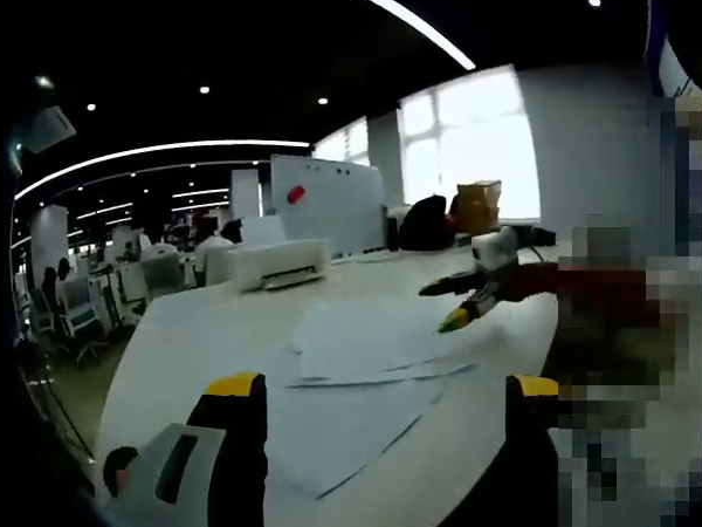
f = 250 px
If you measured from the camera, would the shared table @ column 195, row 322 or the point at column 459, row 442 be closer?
The point at column 459, row 442.
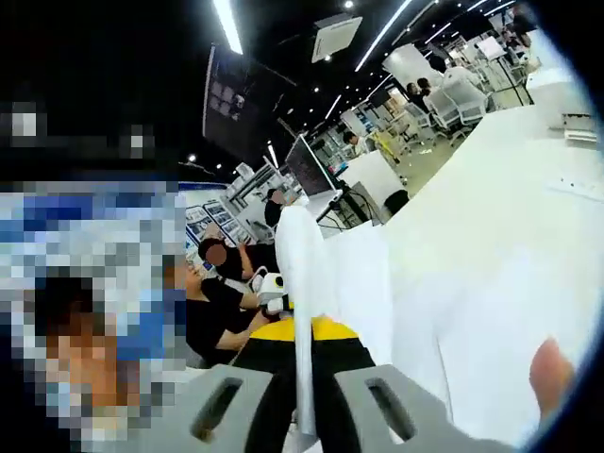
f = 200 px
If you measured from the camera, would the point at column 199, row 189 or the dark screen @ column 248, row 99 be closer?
The dark screen @ column 248, row 99.
